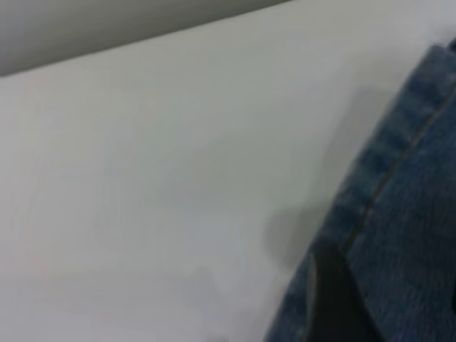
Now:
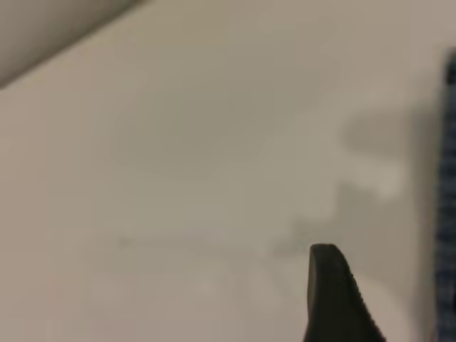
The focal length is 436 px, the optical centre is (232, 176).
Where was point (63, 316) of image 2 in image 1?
out of view
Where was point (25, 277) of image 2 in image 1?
out of view
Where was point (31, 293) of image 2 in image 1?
out of view
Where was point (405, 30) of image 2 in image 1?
out of view
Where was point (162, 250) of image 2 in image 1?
out of view
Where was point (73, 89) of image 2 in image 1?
out of view
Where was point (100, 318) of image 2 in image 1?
out of view
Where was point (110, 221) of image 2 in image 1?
out of view
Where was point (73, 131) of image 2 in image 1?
out of view
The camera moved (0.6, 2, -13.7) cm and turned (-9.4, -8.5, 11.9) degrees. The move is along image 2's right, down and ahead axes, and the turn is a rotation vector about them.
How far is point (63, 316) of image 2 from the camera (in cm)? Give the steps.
Match in image 1: out of view, so can't triangulate
Estimated depth ≈ 31.9 cm
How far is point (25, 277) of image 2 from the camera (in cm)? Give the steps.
Match in image 1: out of view, so can't triangulate
Estimated depth ≈ 33.9 cm
